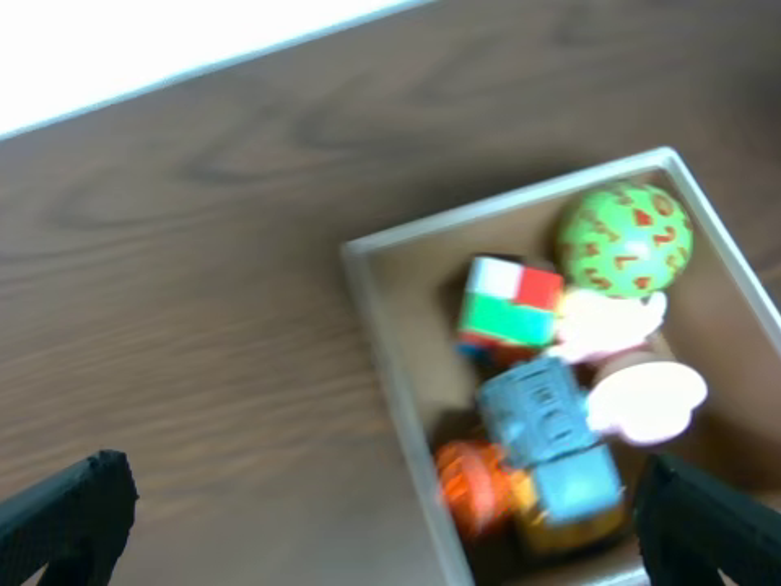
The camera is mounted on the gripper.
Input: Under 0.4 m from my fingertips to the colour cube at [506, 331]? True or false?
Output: true
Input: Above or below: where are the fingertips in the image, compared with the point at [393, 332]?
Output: below
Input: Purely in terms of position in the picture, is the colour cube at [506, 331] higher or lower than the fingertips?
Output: higher
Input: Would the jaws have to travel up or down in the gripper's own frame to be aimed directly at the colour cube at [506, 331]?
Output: down
